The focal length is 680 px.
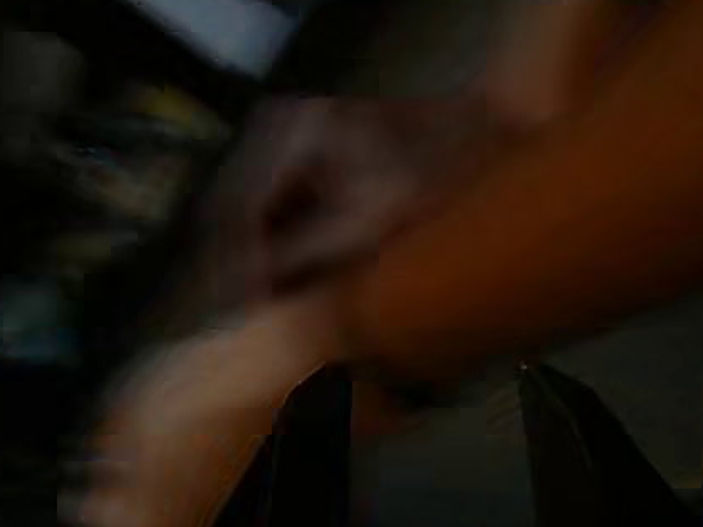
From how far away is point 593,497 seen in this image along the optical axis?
0.246ft

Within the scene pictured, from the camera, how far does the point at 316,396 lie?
0.313 feet

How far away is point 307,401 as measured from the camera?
94 millimetres

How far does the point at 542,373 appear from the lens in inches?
3.93
